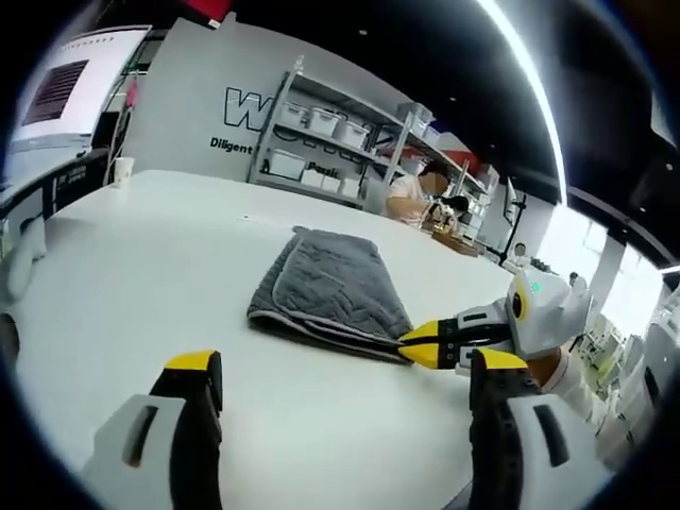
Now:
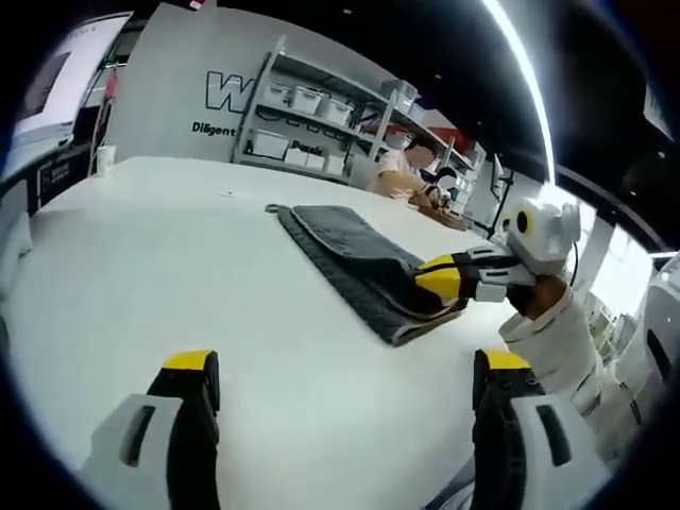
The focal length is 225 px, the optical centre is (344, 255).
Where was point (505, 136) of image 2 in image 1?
[517, 159]
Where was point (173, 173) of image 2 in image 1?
[190, 190]
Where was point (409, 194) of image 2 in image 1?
[422, 219]
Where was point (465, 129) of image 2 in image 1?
[479, 152]
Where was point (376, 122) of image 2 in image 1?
[391, 146]
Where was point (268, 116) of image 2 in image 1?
[285, 136]
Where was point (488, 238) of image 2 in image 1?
[499, 266]
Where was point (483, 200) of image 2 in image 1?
[496, 225]
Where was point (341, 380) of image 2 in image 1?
[345, 407]
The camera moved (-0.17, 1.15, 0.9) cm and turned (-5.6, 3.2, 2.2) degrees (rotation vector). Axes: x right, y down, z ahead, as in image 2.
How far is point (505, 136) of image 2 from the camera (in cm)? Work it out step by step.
Match in image 1: (517, 159)
Lens distortion: too large to triangulate
Depth: about 324.2 cm
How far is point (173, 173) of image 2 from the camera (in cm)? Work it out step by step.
Match in image 1: (190, 190)
Lens distortion: too large to triangulate
Depth: about 50.6 cm
